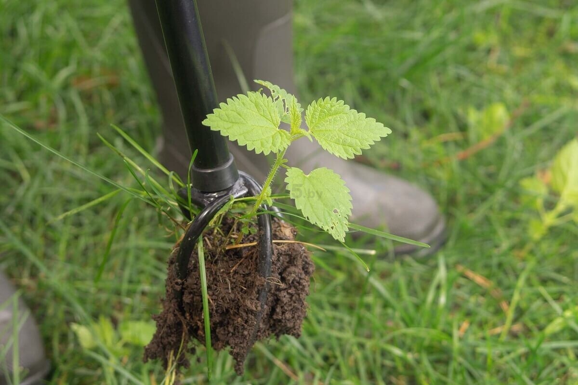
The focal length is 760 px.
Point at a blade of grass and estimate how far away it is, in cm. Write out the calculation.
Position in the image: (205, 309)
Edge pixels: (201, 237), (209, 380)
Size in the image = √((209 − 201)² + (380 − 237)²) = 143 px
True size ≈ 11.2 cm
Depth = focal length × true size ÷ size in the image = 760 × 11.2 ÷ 143 = 59.5 cm
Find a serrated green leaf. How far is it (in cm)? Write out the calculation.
Position in the image: (250, 123)
Edge pixels: (214, 109), (289, 138)
Size in the image = √((289 − 214)² + (138 − 109)²) = 80 px
True size ≈ 5.8 cm
Depth = focal length × true size ÷ size in the image = 760 × 5.8 ÷ 80 = 55.1 cm
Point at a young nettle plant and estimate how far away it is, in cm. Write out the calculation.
Position in the image: (275, 139)
Edge pixels: (232, 98), (350, 196)
Size in the image = √((350 − 232)² + (196 − 98)²) = 153 px
True size ≈ 11.3 cm
Depth = focal length × true size ÷ size in the image = 760 × 11.3 ÷ 153 = 56.1 cm
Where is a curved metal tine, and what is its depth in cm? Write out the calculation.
Position in the image: (263, 251)
Edge pixels: (249, 175), (254, 341)
Size in the image = √((254 − 249)² + (341 − 175)²) = 166 px
True size ≈ 13.0 cm
Depth = focal length × true size ÷ size in the image = 760 × 13.0 ÷ 166 = 59.5 cm
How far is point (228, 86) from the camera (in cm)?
88.3
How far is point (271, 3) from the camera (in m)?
0.833
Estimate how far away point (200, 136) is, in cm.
58.7
